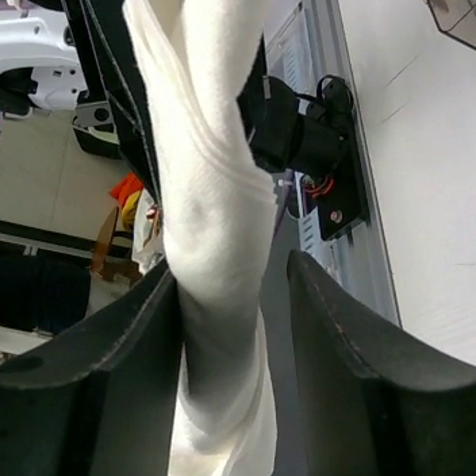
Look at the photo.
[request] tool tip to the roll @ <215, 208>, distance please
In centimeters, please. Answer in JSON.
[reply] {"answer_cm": 4.3}
